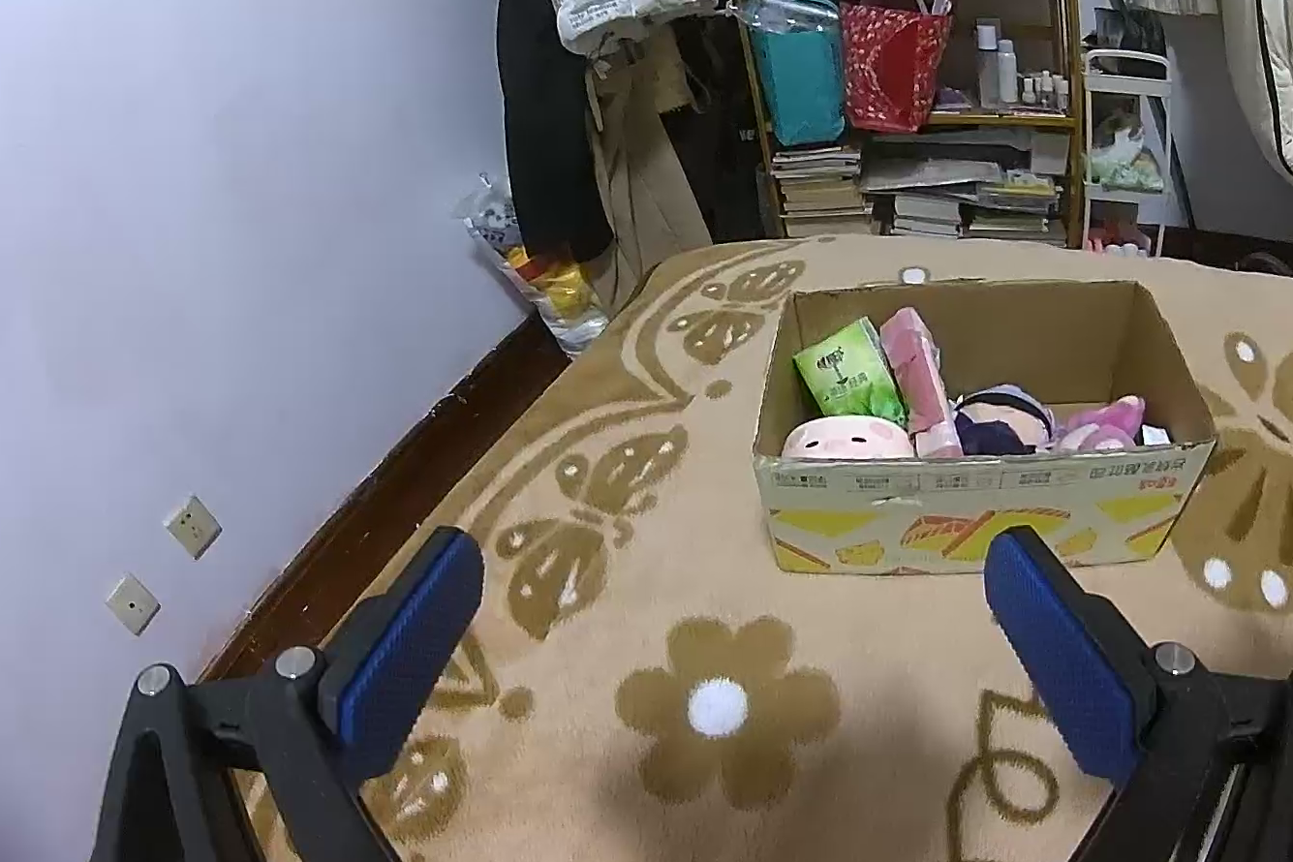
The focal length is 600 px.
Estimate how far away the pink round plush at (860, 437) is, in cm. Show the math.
Real size ≈ 6.7 cm
Endpoints: (787, 438), (908, 437)
Size in pixels = sqrt((908 - 787)^2 + (438 - 437)^2) = 121 px
Depth = focal length * real size / size in pixels = 600 * 6.7 / 121 = 33.2 cm
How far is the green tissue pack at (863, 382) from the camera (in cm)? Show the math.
Real size ≈ 5.2 cm
Endpoints: (819, 407), (889, 369)
Size in pixels = sqrt((889 - 819)^2 + (407 - 369)^2) = 80 px
Depth = focal length * real size / size in pixels = 600 * 5.2 / 80 = 39.0 cm
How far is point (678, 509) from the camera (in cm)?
40.6
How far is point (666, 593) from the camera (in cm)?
35.2
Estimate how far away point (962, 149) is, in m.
1.19
